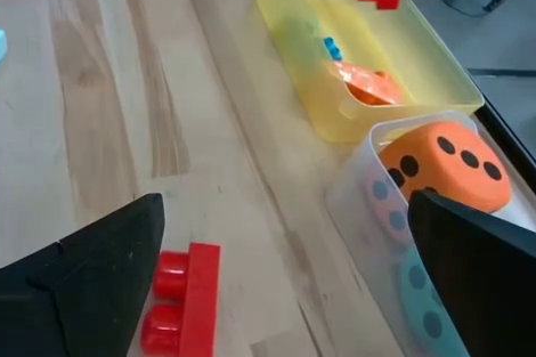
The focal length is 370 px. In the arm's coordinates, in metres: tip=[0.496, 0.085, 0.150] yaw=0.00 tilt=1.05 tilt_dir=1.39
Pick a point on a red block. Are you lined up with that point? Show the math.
Red block: pixel (183, 295)
Spot straight below the gripper: (212, 316)
Error right in the picture ≈ -0.016 m
Error up in the picture ≈ 0.012 m
Picture right, in the arm's axes = (cos(yaw), sin(yaw)) = (cos(0.00), sin(0.00)) = (1.000, 0.000)
Picture up, in the arm's axes = (-sin(yaw), cos(yaw)) = (0.000, 1.000)
Move = error right · picture right + error up · picture up = -0.016 · (1.000, 0.000) + 0.012 · (0.000, 1.000) = (-0.016, 0.012) m
Goal = tip + move = (0.496, 0.085) + (-0.016, 0.012) = (0.480, 0.097) m
Length of the move = √((-0.016)² + 0.012²) = 0.02000 m
Lined up (within 0.02 m)? 0.02000 ≥ 0.02, so no
